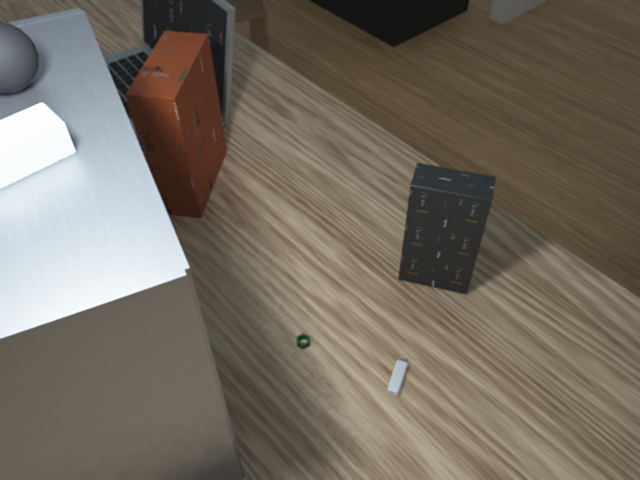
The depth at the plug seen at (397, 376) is 71.2 cm.
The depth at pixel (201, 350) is 44.8 cm.
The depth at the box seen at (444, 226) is 72.2 cm.
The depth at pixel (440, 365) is 73.0 cm.
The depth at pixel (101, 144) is 47.4 cm.
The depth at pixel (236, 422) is 68.5 cm.
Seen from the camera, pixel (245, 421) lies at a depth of 68.6 cm.
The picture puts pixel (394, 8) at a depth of 263.0 cm.
